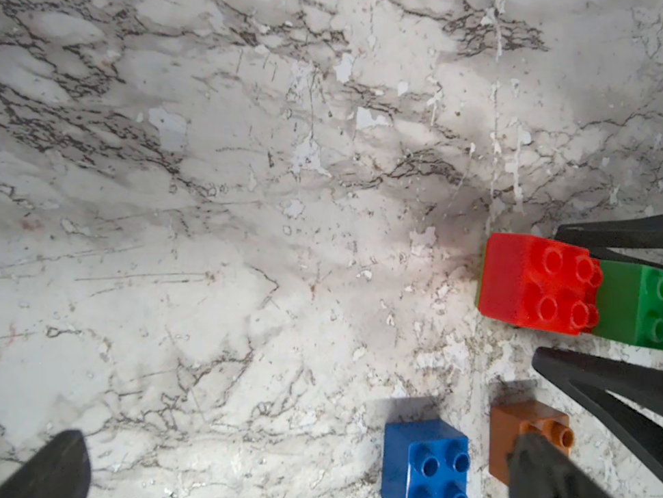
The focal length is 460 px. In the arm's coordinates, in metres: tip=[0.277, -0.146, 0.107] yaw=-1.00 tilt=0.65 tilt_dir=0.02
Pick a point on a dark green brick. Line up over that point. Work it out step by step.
Dark green brick: at (646, 307)
Where the gripper would land: (206, 343)
Gap right in the picture ≈ 0.164 m
Gap up in the picture ≈ 0.013 m
Picture right, in the arm's axes = (cos(yaw), sin(yaw)) = (cos(-1.00), sin(-1.00)) = (0.540, -0.841)
Picture up, in the arm's axes = (-sin(yaw), cos(yaw)) = (0.841, 0.540)
Move = gap right × picture right + gap up × picture up = 0.164 × (0.540, -0.841) + 0.013 × (0.841, 0.540) = (0.099, -0.131) m
New position = tip + move = (0.277, -0.146) + (0.099, -0.131) = (0.376, -0.277) m
Length of the move = √(0.099² + (-0.131)²) = 0.164 m
Lined up before moving (within 0.02 m)? 0.164 ≥ 0.02, so no
